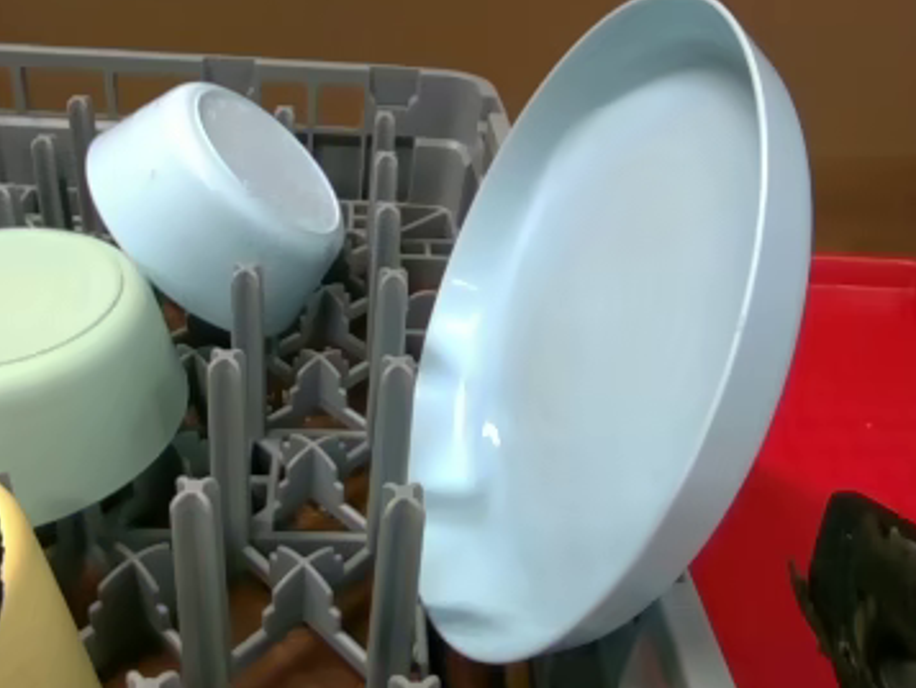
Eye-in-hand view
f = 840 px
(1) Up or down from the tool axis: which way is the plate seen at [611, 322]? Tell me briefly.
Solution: Move down.
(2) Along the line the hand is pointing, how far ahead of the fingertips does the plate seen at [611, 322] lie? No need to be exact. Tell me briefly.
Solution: That'd be 14 cm.
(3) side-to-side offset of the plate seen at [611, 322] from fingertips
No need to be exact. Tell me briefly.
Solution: Close to 6 cm to the right.
